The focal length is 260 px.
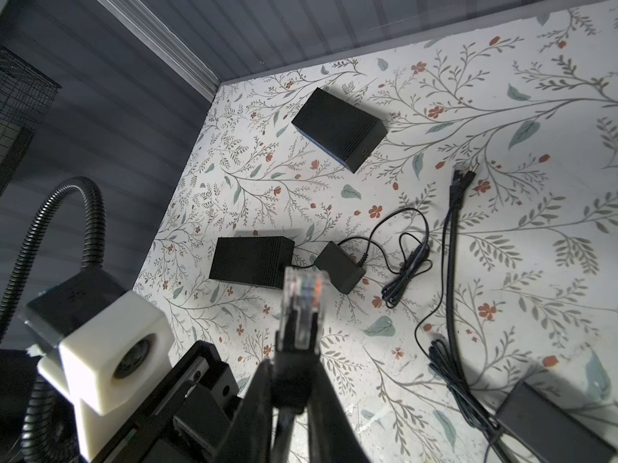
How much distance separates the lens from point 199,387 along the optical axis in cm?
14.8

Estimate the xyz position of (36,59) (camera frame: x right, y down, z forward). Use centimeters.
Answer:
(-50.3, -29.8, 43.8)

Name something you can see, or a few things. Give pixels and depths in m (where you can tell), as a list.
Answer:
- white floral-printed tabletop mat [535,132]: 0.263 m
- flat black rectangular box [338,125]: 0.362 m
- clear plastic plug [303,296]

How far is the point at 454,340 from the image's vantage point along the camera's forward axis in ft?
0.800

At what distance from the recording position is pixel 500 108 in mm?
286

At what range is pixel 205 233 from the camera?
49.7 cm

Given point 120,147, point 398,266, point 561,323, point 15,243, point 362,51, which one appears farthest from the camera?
point 120,147

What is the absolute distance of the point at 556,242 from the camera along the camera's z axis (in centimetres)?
23.3

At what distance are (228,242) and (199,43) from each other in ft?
1.580

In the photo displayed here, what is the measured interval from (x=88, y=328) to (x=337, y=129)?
1.113 feet

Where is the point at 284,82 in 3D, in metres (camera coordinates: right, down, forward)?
(-0.049, -0.276, 0.504)

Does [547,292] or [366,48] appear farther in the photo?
[366,48]

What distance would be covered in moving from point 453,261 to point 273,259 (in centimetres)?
21.0

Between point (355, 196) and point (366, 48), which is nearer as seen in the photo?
point (355, 196)

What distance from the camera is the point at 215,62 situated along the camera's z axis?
0.628m

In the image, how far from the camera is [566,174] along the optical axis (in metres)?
0.242

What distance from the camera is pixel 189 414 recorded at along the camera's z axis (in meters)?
0.137

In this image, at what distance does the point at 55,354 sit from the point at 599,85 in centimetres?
42.7
